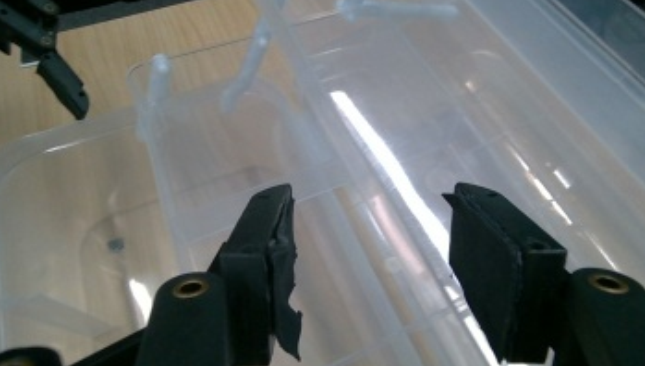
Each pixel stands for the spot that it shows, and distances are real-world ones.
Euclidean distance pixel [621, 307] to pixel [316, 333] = 10.2 in
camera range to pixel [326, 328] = 11.7 in
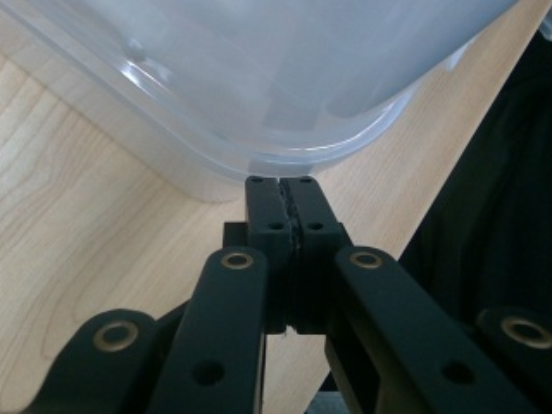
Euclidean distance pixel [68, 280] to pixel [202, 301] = 5.8 in
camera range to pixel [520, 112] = 12.4 in
